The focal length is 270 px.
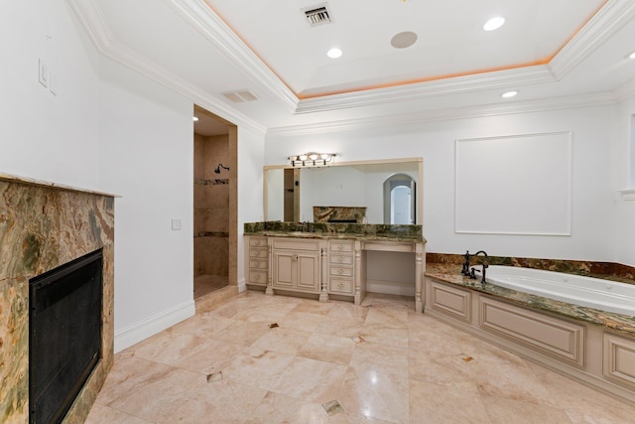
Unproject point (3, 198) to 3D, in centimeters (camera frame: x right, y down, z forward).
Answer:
(-108, -5, 92)

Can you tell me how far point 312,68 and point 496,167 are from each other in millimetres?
2603

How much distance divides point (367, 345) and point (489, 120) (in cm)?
312

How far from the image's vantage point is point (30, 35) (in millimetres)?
1328

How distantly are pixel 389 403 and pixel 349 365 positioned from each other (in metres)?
0.46

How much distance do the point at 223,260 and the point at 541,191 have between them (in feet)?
15.6

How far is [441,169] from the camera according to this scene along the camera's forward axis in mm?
3613

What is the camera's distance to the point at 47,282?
122cm

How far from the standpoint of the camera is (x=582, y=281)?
2820mm

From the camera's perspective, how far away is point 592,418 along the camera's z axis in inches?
62.2

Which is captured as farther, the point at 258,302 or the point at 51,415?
the point at 258,302

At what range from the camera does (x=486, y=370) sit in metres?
2.04

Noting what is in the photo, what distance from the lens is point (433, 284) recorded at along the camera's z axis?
3084mm

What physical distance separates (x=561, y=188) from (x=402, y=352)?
2.77 metres

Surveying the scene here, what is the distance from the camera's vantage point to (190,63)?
7.98ft

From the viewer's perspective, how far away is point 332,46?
8.72 feet

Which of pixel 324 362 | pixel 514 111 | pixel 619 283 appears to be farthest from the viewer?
pixel 514 111

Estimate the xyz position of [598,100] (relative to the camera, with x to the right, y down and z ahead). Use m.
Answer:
(3.20, -1.26, 3.02)

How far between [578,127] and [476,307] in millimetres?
2481

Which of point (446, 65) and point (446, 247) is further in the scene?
point (446, 247)

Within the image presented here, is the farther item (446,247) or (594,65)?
(446,247)

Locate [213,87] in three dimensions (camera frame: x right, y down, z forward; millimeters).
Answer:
(-1140, -1364, 2926)

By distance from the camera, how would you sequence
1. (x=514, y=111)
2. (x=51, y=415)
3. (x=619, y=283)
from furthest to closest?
(x=514, y=111) > (x=619, y=283) > (x=51, y=415)
